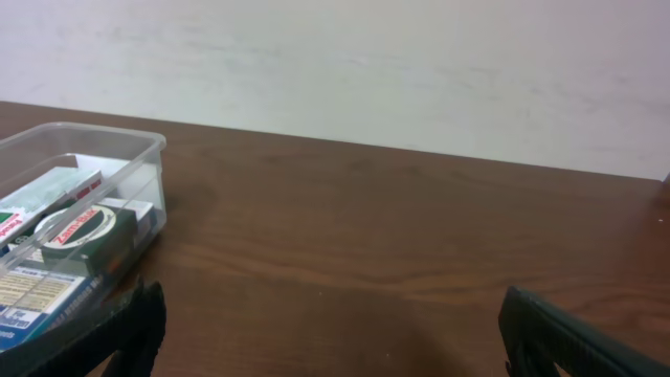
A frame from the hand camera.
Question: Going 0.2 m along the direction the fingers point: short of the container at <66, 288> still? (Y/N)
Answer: N.

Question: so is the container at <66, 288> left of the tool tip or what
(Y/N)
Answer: Y.

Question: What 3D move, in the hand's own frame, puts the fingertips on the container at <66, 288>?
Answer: Left: 0.204 m, down: 0.106 m and forward: 0.128 m.

